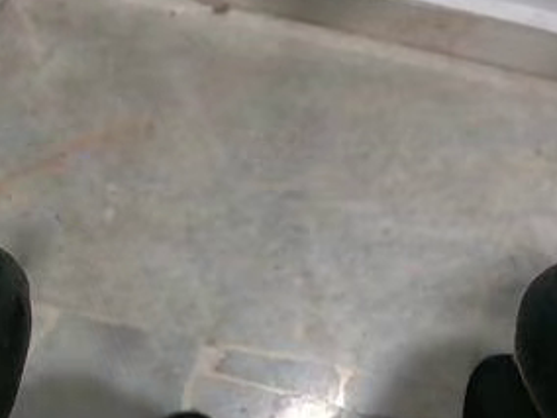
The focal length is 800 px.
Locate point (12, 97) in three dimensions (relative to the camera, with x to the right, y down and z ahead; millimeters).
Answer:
(-231, -97, 680)

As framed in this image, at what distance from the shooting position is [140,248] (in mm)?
669

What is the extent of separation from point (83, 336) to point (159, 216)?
0.118 metres

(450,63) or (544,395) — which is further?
(450,63)

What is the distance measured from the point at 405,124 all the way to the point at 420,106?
0.022 m

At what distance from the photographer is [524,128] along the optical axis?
0.737 meters

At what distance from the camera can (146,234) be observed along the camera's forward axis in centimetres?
67.2

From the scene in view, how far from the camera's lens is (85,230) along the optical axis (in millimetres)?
666

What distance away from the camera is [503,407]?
653 millimetres

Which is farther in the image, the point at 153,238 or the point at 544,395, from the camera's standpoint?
the point at 153,238

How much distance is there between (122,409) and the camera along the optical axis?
0.641 m

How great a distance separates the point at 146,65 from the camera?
699mm

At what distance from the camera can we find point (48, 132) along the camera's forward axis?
67.8 centimetres

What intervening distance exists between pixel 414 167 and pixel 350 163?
0.190 feet

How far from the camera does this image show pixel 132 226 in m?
0.672

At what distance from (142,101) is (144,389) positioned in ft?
0.809

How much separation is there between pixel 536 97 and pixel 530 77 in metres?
0.019

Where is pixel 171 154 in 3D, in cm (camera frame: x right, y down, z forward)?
(-9.3, -4.7, 68.8)

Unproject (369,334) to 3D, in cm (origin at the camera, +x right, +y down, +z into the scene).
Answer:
(7.6, 10.6, 68.1)

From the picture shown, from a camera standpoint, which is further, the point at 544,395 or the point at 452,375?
the point at 452,375

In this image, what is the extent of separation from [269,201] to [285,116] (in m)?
0.077
